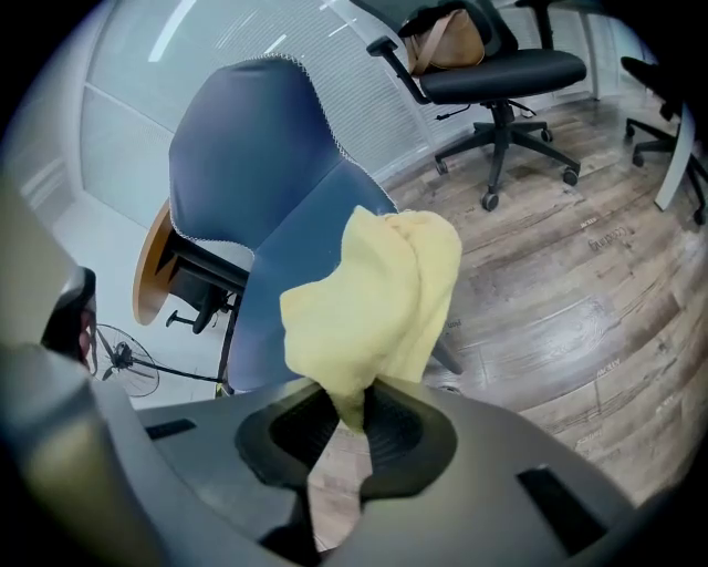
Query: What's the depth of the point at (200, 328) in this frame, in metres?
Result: 1.038 metres
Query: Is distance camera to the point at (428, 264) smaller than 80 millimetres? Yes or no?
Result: No
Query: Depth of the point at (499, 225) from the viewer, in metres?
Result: 0.445 metres
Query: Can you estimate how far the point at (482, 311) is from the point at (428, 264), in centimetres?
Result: 45.2 centimetres
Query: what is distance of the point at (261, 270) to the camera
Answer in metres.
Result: 0.356 metres
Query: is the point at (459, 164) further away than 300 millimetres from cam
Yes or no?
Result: Yes
